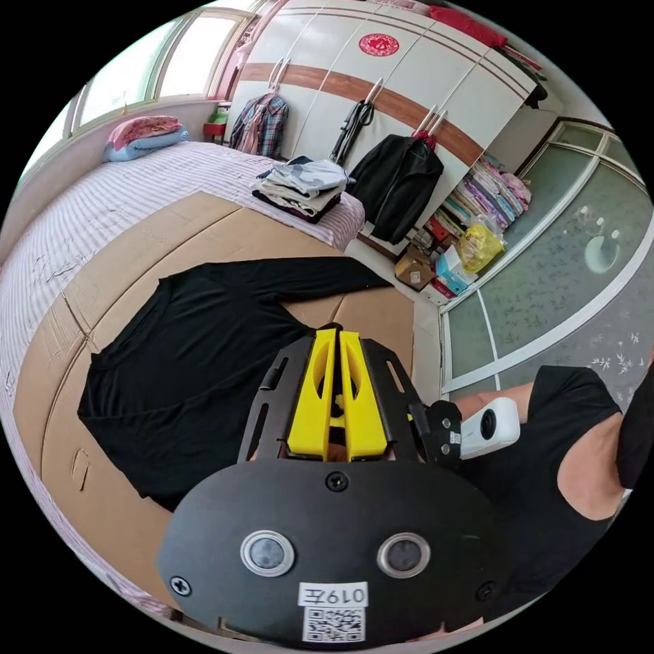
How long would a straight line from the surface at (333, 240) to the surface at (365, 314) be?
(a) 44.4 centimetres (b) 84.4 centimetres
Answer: a
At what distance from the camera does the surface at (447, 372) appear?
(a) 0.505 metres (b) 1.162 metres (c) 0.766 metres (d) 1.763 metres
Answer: d
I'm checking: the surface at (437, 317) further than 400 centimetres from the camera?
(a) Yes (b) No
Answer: b
